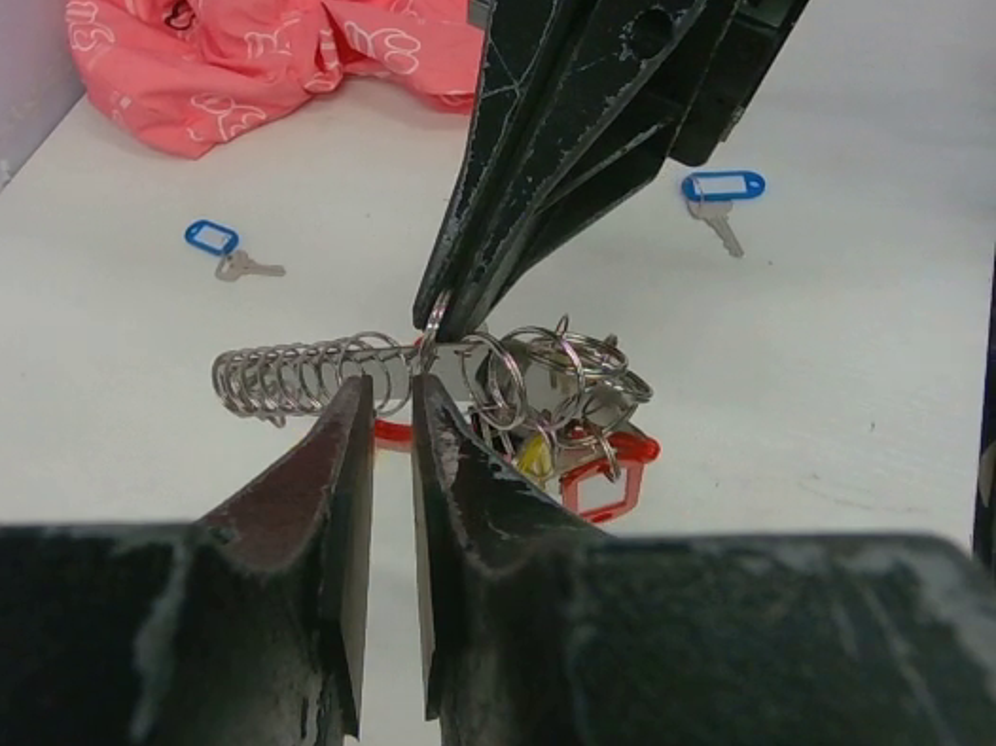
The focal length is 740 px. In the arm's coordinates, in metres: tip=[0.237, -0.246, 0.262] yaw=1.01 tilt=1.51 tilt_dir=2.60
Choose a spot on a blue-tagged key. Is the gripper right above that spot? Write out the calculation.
Blue-tagged key: pixel (211, 237)
Spot straight below the gripper: (531, 638)
Offset right in the image ≈ -0.198 m
Offset up in the image ≈ 0.277 m
Image right, in the arm's axes = (cos(yaw), sin(yaw)) = (cos(1.01), sin(1.01)) = (0.532, 0.847)
Image up, in the arm's axes = (-sin(yaw), cos(yaw)) = (-0.847, 0.532)
Move = offset right · image right + offset up · image up = -0.198 · (0.532, 0.847) + 0.277 · (-0.847, 0.532) = (-0.340, -0.020) m
Target = tip + move = (0.237, -0.246) + (-0.340, -0.020) = (-0.103, -0.266) m
Distance to move = √((-0.340)² + (-0.020)²) = 0.341 m
Lined up (within 0.02 m)? 0.341 ≥ 0.02, so no
